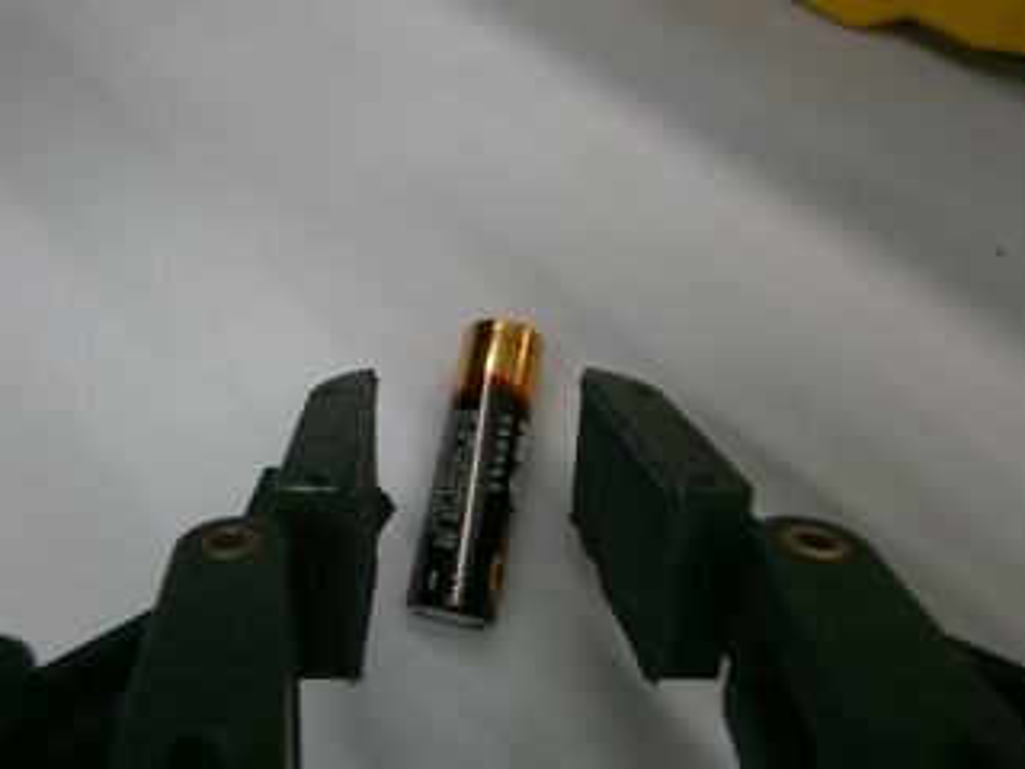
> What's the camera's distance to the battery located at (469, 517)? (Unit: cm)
Looks like 10.0 cm.
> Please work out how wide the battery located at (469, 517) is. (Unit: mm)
11 mm
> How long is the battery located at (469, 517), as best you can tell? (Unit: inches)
My estimate is 1.8 in.
